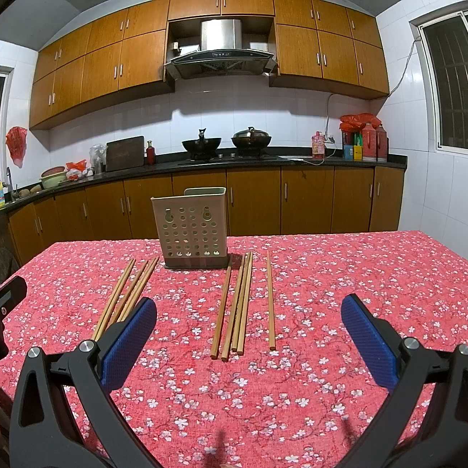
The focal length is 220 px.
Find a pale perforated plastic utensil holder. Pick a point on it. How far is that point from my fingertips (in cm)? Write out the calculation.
Where the fingertips would meet: at (251, 295), depth: about 12.9 cm
Pale perforated plastic utensil holder: at (190, 223), depth: about 38.2 cm
Ahead = object depth - fingertip depth = 38.2 - 12.9 = 25.3 cm
Right of the fingertips: about -10.4 cm
Down from the fingertips: about -5.5 cm
Distance = sqrt(ahead^2 + right^2 + down^2) = sqrt(25.3^2 + (-10.4)^2 + (-5.5)^2) = 27.9 cm
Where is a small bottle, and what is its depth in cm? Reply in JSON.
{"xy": [151, 155], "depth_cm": 179.4}
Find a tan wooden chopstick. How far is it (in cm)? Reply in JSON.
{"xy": [104, 317], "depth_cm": 26.7}
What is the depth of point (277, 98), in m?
1.790
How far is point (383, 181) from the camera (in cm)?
157.0
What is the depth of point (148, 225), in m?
1.516
